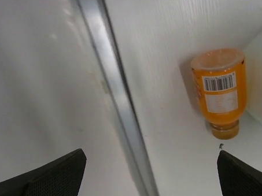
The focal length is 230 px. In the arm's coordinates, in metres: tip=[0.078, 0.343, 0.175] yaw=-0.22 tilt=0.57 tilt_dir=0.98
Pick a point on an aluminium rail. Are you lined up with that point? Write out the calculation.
Aluminium rail: at (119, 120)
Spot straight below the gripper: (127, 98)
Gap right in the picture ≈ -0.013 m
Gap up in the picture ≈ -0.030 m
Picture right, in the arm's axes = (cos(yaw), sin(yaw)) = (cos(-0.22), sin(-0.22)) = (0.976, -0.218)
Picture up, in the arm's axes = (-sin(yaw), cos(yaw)) = (0.218, 0.976)
Move = gap right × picture right + gap up × picture up = -0.013 × (0.976, -0.218) + (-0.030) × (0.218, 0.976) = (-0.019, -0.026) m
Goal = tip + move = (0.078, 0.343) + (-0.019, -0.026) = (0.059, 0.317) m
Distance to move = √((-0.019)² + (-0.026)²) = 0.032 m
Lined up (within 0.02 m)? 0.032 ≥ 0.02, so no
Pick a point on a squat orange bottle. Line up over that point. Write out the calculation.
Squat orange bottle: at (220, 91)
Spot straight below the gripper: (127, 98)
Gap right in the picture ≈ 0.098 m
Gap up in the picture ≈ 0.018 m
Picture right, in the arm's axes = (cos(yaw), sin(yaw)) = (cos(-0.22), sin(-0.22)) = (0.976, -0.218)
Picture up, in the arm's axes = (-sin(yaw), cos(yaw)) = (0.218, 0.976)
Move = gap right × picture right + gap up × picture up = 0.098 × (0.976, -0.218) + 0.018 × (0.218, 0.976) = (0.100, -0.004) m
Goal = tip + move = (0.078, 0.343) + (0.100, -0.004) = (0.178, 0.339) m
Distance to move = √(0.100² + (-0.004)²) = 0.100 m
Lined up before the move (within 0.02 m)? 0.100 ≥ 0.02, so no
